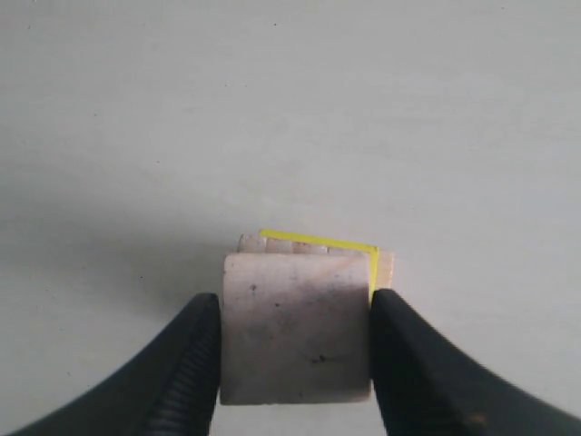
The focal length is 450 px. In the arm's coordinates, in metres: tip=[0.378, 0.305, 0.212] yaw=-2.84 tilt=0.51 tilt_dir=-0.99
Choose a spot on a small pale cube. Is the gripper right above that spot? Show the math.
Small pale cube: at (296, 327)
Spot straight below the gripper: (294, 326)
Error right in the picture ≈ 0.001 m
Error up in the picture ≈ 0.001 m
Picture right, in the arm's axes = (cos(yaw), sin(yaw)) = (cos(-2.84), sin(-2.84)) = (-0.955, -0.297)
Picture up, in the arm's axes = (-sin(yaw), cos(yaw)) = (0.297, -0.955)
Move = error right · picture right + error up · picture up = 0.001 · (-0.955, -0.297) + 0.001 · (0.297, -0.955) = (-0.001, -0.001) m
Goal = tip + move = (0.378, 0.305) + (-0.001, -0.001) = (0.377, 0.304) m
Distance to move = √((-0.001)² + (-0.001)²) = 0.001 m
Lined up (within 0.02 m)? 0.001 < 0.02, so yes
